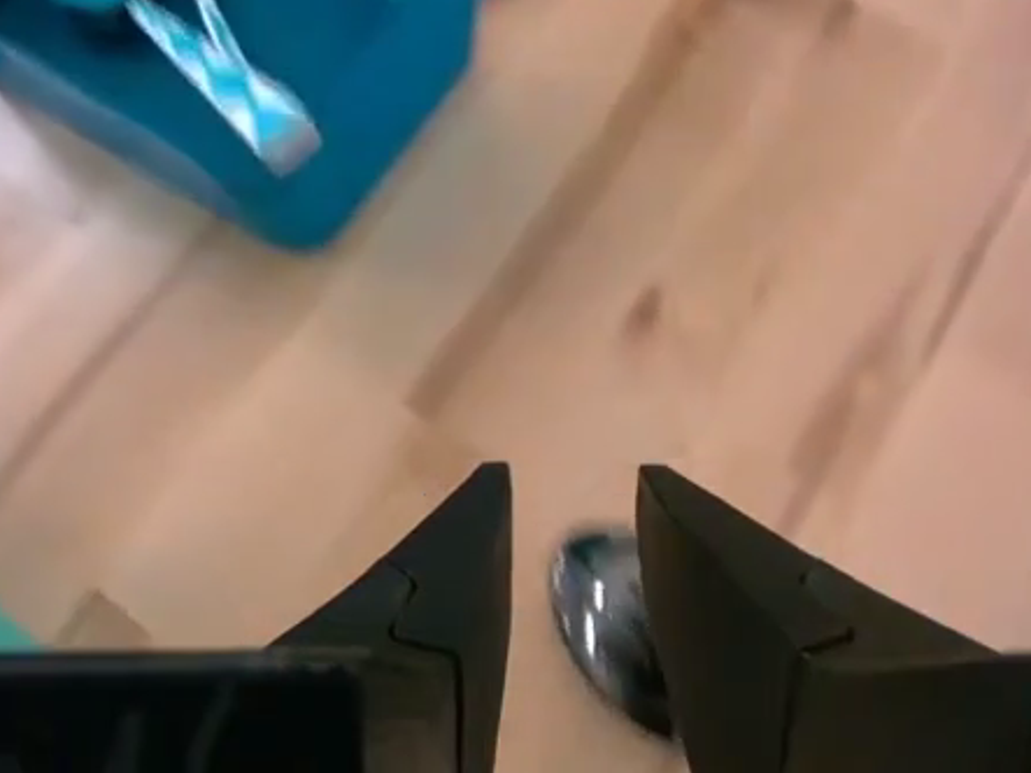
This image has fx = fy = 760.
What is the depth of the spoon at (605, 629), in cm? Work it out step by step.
Actual size ≈ 4.8 cm
Endpoints: (585, 532), (621, 708)
Size in pixels = √((621 - 585)² + (708 - 532)²) = 180 px
Depth = focal length × actual size / size in pixels = 760 × 4.8 / 180 = 20.3 cm
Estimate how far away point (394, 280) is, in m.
0.250
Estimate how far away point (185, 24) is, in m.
0.278
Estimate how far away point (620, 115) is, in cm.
26.8
